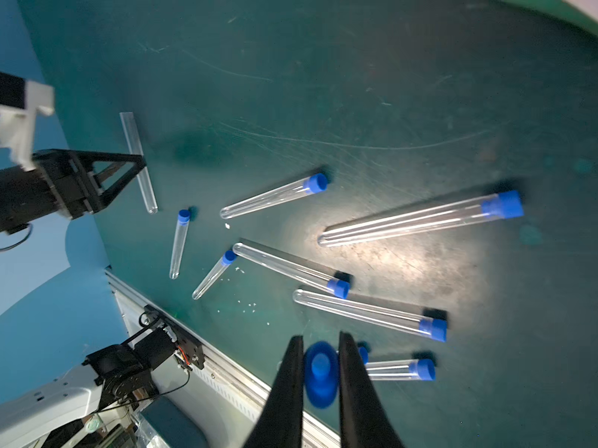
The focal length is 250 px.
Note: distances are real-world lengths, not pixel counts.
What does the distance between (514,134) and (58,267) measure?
889mm

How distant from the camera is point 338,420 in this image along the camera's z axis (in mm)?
66

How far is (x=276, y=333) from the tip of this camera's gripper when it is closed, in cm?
28.9

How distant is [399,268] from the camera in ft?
0.710

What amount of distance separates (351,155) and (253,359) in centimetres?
36.2

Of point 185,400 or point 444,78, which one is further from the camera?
point 185,400

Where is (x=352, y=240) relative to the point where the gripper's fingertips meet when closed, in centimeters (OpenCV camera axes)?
(3.9, -3.2, 13.7)

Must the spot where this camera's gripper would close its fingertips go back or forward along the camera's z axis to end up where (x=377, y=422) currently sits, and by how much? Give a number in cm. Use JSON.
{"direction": "back", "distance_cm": 3.7}

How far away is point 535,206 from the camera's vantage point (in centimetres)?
14.6

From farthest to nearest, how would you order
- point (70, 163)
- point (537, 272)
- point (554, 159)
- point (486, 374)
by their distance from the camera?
point (70, 163) > point (486, 374) > point (537, 272) > point (554, 159)

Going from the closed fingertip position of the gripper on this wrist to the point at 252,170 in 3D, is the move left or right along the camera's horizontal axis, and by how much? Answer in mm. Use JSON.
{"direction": "left", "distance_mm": 63}

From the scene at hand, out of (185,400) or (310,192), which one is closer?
(310,192)

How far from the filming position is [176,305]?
0.541 meters

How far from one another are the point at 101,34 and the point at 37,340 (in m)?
0.694

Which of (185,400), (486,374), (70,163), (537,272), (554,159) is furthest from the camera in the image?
(185,400)

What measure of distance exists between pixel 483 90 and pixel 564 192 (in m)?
0.073

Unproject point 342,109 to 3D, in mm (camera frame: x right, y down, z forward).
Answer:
(36, -87, 197)

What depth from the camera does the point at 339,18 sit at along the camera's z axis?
17.5cm

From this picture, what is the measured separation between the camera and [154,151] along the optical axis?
0.385 meters

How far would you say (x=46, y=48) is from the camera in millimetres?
485

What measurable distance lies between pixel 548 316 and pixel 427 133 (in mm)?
143

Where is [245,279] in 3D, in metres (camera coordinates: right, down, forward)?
(-0.073, 0.071, 0.364)

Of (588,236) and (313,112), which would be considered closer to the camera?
(588,236)

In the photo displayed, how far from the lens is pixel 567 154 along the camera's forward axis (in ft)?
0.425

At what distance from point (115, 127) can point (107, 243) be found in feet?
1.148

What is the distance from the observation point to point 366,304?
0.252 meters

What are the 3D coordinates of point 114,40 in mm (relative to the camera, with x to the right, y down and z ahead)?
(-251, -235, 349)
